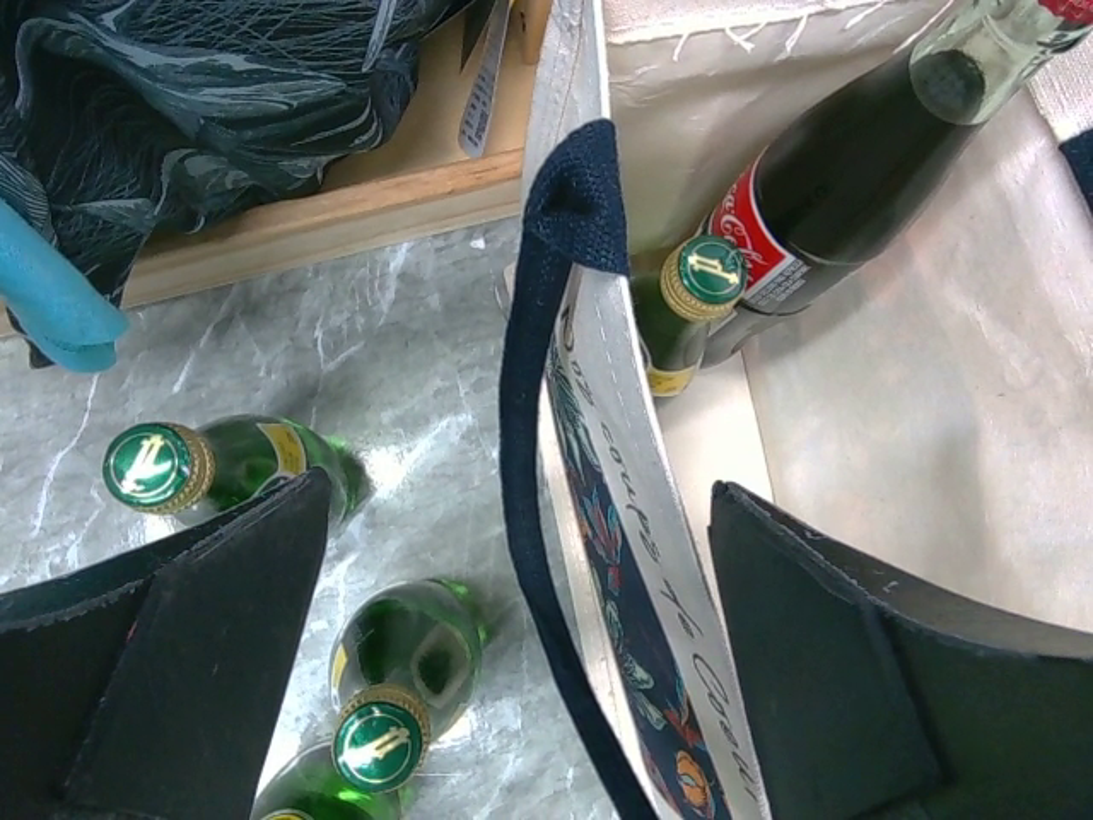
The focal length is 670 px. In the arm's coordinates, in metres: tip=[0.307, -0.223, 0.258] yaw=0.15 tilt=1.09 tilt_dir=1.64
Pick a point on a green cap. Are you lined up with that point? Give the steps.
Green cap: pixel (381, 738)
Going straight down, the gripper lands at: (471, 528)
Offset right in the image ≈ -0.031 m
Offset up in the image ≈ -0.066 m
Image right, in the arm's axes = (cos(yaw), sin(yaw)) = (cos(0.15), sin(0.15)) = (0.989, 0.149)
Image up, in the arm's axes = (-sin(yaw), cos(yaw)) = (-0.149, 0.989)
Move = offset right · image right + offset up · image up = -0.031 · (0.989, 0.149) + (-0.066) · (-0.149, 0.989) = (-0.021, -0.070) m
New position = tip + move = (0.307, -0.223) + (-0.021, -0.070) = (0.286, -0.293) m
Length of the move = √((-0.021)² + (-0.070)²) = 0.073 m
Lined up (within 0.02 m)? 0.073 ≥ 0.02, so no
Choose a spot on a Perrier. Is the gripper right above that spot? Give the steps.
Perrier: pixel (701, 282)
Going straight down, the gripper lands at: (471, 528)
Offset right in the image ≈ 0.066 m
Offset up in the image ≈ 0.077 m
Image right, in the arm's axes = (cos(yaw), sin(yaw)) = (cos(0.15), sin(0.15)) = (0.989, 0.149)
Image up, in the arm's axes = (-sin(yaw), cos(yaw)) = (-0.149, 0.989)
Move = offset right · image right + offset up · image up = 0.066 · (0.989, 0.149) + 0.077 · (-0.149, 0.989) = (0.054, 0.086) m
New position = tip + move = (0.307, -0.223) + (0.054, 0.086) = (0.361, -0.137) m
Length of the move = √(0.054² + 0.086²) = 0.102 m
Lined up (within 0.02 m)? 0.102 ≥ 0.02, so no
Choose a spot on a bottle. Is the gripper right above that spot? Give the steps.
Bottle: pixel (851, 171)
Going straight down, the gripper lands at: (471, 528)
Offset right in the image ≈ 0.110 m
Offset up in the image ≈ 0.110 m
Image right, in the arm's axes = (cos(yaw), sin(yaw)) = (cos(0.15), sin(0.15)) = (0.989, 0.149)
Image up, in the arm's axes = (-sin(yaw), cos(yaw)) = (-0.149, 0.989)
Move = offset right · image right + offset up · image up = 0.110 · (0.989, 0.149) + 0.110 · (-0.149, 0.989) = (0.092, 0.125) m
New position = tip + move = (0.307, -0.223) + (0.092, 0.125) = (0.399, -0.098) m
Length of the move = √(0.092² + 0.125²) = 0.155 m
Lined up (within 0.02 m)? 0.155 ≥ 0.02, so no
